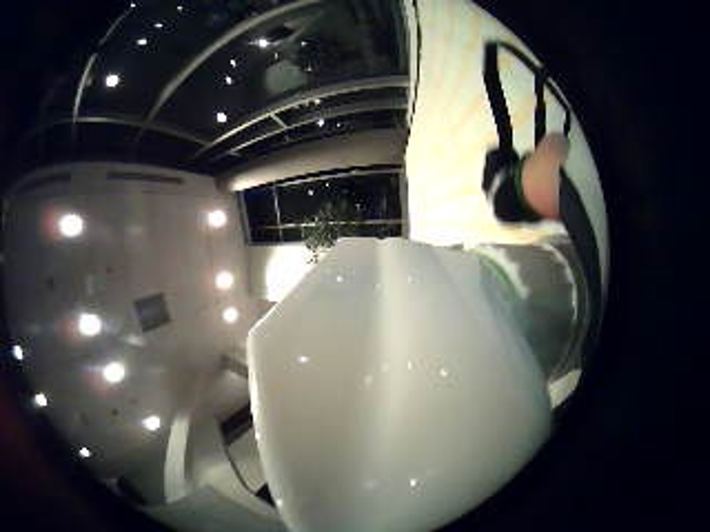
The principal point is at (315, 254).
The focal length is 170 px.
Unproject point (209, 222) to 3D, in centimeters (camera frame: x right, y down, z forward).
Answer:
(-229.5, -69.1, 336.0)

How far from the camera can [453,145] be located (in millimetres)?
254

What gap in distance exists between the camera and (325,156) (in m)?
2.44

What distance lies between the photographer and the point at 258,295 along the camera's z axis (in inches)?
175.64

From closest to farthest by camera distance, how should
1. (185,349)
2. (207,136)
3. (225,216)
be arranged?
(207,136) < (185,349) < (225,216)

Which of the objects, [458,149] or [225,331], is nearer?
[458,149]

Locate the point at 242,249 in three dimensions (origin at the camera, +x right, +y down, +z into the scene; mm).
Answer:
(-1885, -130, 4314)

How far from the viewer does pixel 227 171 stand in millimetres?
3109

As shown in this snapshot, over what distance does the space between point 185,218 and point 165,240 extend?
59.9cm

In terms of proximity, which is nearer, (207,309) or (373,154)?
(373,154)

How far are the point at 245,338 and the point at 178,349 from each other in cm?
196.8

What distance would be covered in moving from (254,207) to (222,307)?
8.894 ft

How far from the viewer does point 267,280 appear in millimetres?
4289

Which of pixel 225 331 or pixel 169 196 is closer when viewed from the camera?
pixel 169 196

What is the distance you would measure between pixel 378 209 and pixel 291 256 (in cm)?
221.6

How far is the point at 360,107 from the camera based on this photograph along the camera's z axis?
1803 millimetres

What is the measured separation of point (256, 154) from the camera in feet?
10.58

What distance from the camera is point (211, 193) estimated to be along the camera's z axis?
3335 mm

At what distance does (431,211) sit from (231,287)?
4.39 metres

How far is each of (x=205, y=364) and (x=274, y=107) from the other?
16.746 feet

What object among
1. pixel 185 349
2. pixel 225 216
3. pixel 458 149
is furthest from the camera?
pixel 225 216

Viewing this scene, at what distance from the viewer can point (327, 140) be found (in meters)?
2.38

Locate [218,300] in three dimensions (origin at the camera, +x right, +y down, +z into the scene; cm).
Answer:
(-225.1, 108.4, 362.2)
